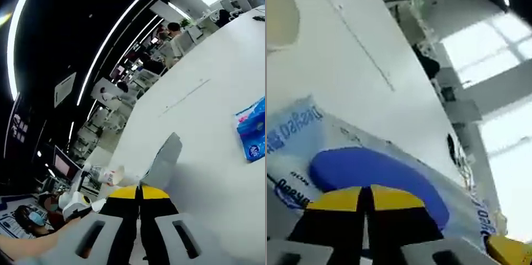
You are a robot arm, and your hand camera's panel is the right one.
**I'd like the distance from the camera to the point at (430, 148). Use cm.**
67.9 cm

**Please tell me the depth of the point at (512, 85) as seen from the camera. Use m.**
2.835 m

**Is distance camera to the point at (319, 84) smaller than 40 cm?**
yep

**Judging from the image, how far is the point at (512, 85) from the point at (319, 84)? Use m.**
3.159 m

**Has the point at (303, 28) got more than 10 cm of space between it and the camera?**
yep

